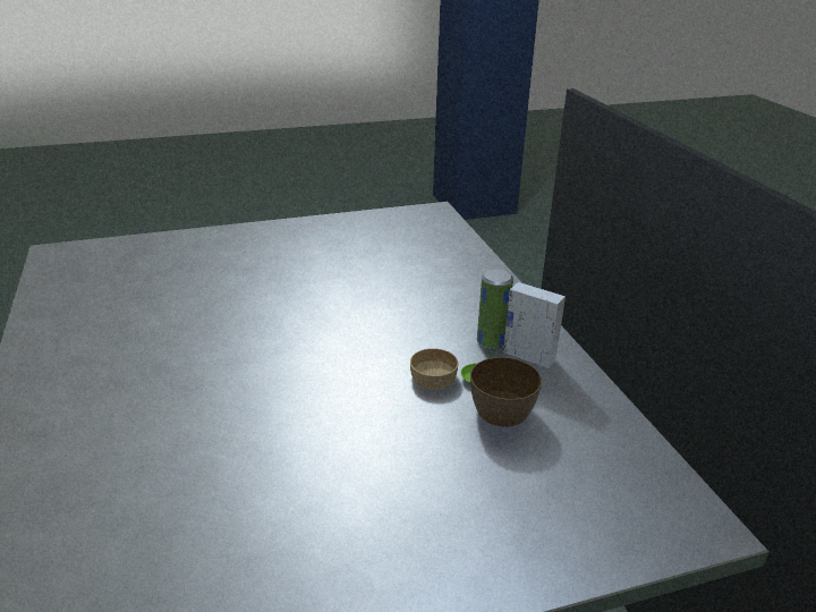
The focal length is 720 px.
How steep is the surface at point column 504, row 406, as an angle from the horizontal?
84°.
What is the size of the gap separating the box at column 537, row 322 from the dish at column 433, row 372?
0.103 metres.
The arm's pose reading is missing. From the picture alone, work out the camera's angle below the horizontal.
31°.
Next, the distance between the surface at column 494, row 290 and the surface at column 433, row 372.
0.168 metres.
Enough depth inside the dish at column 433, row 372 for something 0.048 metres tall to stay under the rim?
No.
